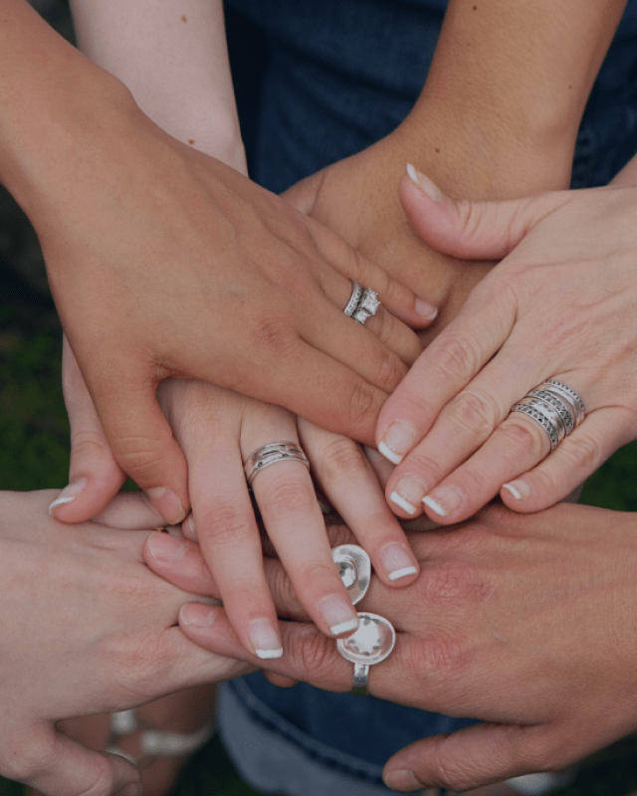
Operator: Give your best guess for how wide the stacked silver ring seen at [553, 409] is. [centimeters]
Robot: 2.0 centimeters
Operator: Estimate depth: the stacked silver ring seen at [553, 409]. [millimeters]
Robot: 347 millimeters
